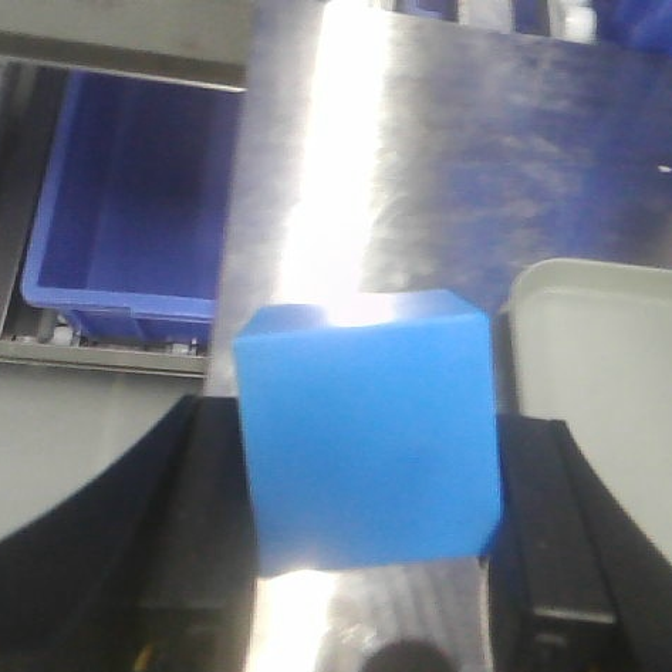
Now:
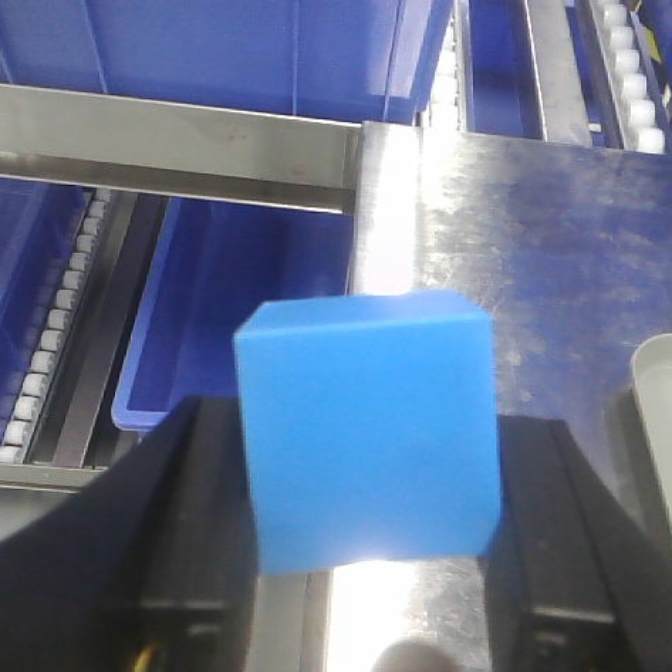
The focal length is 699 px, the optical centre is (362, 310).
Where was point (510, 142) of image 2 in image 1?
[422, 25]
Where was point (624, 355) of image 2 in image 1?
[511, 277]
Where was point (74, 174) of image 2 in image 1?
out of view
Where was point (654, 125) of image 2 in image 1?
[586, 4]
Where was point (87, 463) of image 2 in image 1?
[6, 334]
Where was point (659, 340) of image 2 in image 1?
[547, 264]
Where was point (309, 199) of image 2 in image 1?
[209, 75]
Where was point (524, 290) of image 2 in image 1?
[419, 203]
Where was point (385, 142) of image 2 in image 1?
[280, 20]
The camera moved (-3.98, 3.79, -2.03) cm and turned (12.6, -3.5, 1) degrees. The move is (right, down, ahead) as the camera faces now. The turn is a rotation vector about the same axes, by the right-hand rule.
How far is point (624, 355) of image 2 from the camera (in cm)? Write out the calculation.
Same point in image 1: (511, 277)
Lens distortion: small
With the camera's turn undone = (511, 277) rotated by (-12.6, 3.5, -1) degrees = (560, 430)
Shift in y = 430 − 355 = 75 px
Pixels from centre = 430 − 310 = 120 px
Depth = (focal length × move down − pixels from centre × move ahead) / shift = (699 × 3.79 − 120 × (-2.03)) / 75 = (2649.21 − (-243.6)) / 75 = 2892.81 / 75 = 38.6 cm
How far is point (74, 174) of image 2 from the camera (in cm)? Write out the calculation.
Same point in image 1: out of view, so can't triangulate
Estimated depth ≈ 57.3 cm
